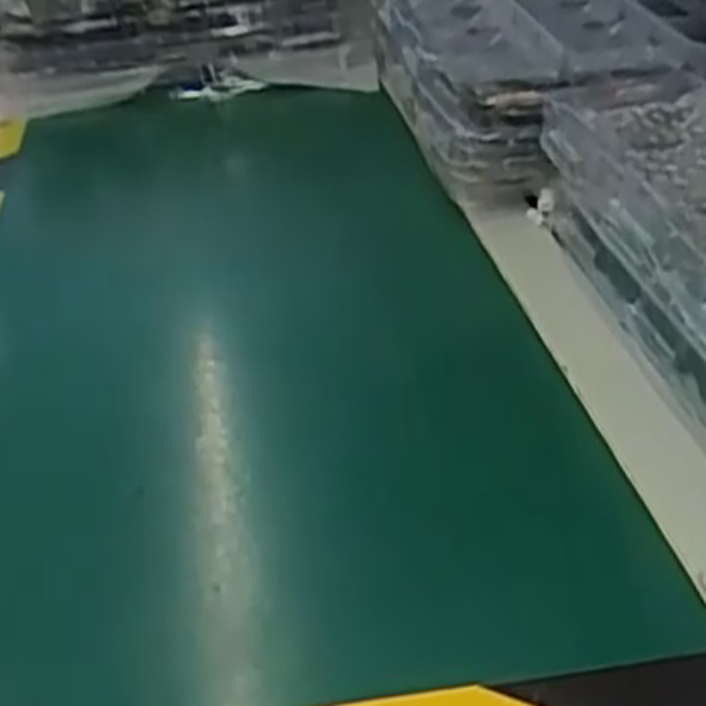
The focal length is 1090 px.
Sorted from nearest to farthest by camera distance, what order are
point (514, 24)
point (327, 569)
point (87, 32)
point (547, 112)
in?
1. point (547, 112)
2. point (514, 24)
3. point (87, 32)
4. point (327, 569)

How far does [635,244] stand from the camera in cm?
48.3

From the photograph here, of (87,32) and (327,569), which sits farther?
(327,569)

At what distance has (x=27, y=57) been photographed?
2.647 ft

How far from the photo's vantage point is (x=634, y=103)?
59.7cm

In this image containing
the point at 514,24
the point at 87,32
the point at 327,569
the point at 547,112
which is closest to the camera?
the point at 547,112

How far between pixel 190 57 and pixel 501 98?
1.089 ft

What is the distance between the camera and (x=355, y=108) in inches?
32.20

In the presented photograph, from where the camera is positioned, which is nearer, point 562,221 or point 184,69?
point 562,221

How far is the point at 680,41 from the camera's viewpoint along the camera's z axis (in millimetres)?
623

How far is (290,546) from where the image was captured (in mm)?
1140

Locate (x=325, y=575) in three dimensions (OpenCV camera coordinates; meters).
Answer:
(-0.028, 0.227, 1.131)

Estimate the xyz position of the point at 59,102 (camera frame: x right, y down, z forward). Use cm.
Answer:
(-22.5, -19.1, 82.0)

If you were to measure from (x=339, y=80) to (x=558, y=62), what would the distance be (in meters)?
0.270

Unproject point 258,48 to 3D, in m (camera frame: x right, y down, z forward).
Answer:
(-0.073, -0.238, 0.843)

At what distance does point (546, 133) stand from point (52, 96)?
0.419 metres

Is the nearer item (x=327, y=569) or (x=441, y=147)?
(x=441, y=147)

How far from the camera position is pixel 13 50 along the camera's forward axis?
804mm

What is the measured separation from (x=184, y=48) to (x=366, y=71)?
14.2 cm

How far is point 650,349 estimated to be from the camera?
48.8 centimetres

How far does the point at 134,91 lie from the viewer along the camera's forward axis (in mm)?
850

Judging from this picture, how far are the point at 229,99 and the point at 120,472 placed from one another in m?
0.457

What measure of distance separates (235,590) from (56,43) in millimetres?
606
